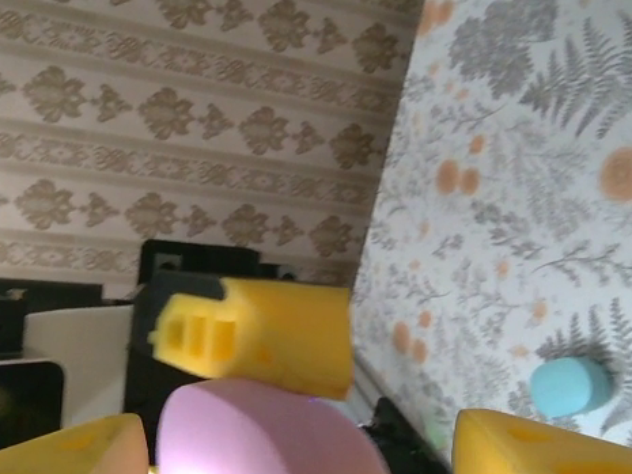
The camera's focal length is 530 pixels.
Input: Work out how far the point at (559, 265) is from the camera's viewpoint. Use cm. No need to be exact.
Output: 45
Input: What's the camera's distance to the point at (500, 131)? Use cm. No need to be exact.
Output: 53
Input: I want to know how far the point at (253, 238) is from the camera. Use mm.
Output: 786
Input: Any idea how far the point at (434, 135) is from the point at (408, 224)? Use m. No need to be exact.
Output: 0.11
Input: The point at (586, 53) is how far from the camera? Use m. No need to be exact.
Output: 0.44
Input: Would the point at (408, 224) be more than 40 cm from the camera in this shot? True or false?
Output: true
